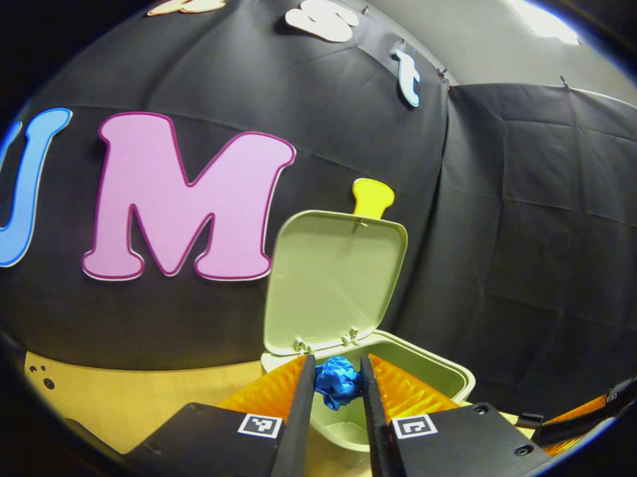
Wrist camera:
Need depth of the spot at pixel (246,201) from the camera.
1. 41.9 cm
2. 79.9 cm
1.
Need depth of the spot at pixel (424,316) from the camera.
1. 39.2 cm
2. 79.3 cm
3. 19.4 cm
2.
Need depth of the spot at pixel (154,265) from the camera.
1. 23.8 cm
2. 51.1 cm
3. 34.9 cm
3.
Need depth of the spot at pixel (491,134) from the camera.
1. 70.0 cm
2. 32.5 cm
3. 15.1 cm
1.
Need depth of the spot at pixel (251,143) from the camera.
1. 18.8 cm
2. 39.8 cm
2.
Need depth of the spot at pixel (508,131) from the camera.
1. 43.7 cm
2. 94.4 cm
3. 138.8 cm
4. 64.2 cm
4.
